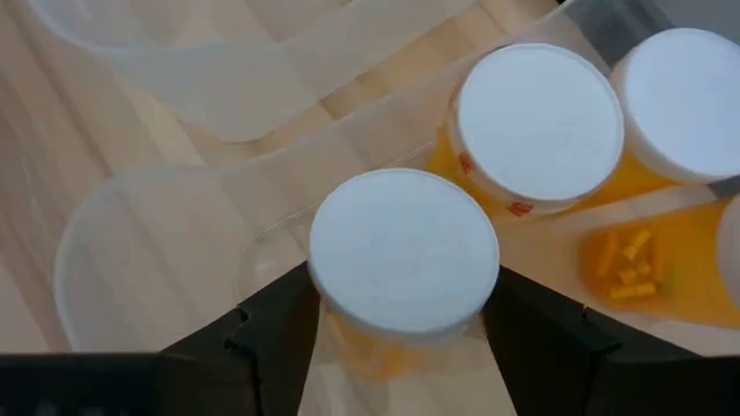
If the two vertical halves of the frame changed places, would the small bottle near <527, 151> be found to the left of the centre line? -> Yes.
A vertical partition drawn in the image halfway between the small bottle near <527, 151> and the white cap near <405, 249> splits the picture in two. Which part holds the white cap near <405, 249>: left or right? -> Left.
